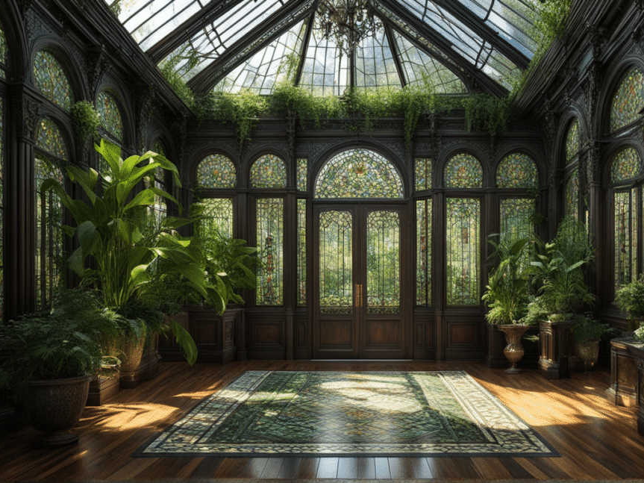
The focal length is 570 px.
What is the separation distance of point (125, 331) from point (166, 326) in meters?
0.90

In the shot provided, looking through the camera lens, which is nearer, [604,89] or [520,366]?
[604,89]

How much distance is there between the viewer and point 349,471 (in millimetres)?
3704

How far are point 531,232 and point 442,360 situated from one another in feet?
7.83

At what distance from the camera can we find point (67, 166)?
214 inches

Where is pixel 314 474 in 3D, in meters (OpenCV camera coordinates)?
(-0.05, 1.50, 3.67)

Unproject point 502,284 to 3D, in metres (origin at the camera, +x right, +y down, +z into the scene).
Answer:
(2.52, 0.59, 7.89)

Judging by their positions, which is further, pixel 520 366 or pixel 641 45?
pixel 520 366

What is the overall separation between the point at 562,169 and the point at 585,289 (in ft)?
7.56

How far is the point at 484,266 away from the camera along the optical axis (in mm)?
8882

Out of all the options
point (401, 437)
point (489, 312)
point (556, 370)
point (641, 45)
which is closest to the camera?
point (401, 437)

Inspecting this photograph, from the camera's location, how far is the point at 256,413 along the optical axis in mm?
5294

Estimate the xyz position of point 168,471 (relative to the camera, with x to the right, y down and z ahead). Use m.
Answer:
(-1.01, 1.51, 3.74)

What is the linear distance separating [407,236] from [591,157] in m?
3.25

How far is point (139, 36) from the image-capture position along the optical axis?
7.19 meters

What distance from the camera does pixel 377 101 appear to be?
9.16m

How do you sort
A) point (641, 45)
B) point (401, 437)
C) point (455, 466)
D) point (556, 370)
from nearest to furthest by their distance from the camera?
point (455, 466) → point (401, 437) → point (641, 45) → point (556, 370)

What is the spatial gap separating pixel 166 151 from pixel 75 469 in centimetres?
613

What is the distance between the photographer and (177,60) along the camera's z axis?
8.24m

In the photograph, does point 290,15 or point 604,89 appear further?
point 290,15

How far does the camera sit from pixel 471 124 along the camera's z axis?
29.7 ft

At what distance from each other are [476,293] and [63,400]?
6432 mm

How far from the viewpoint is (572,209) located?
779 cm
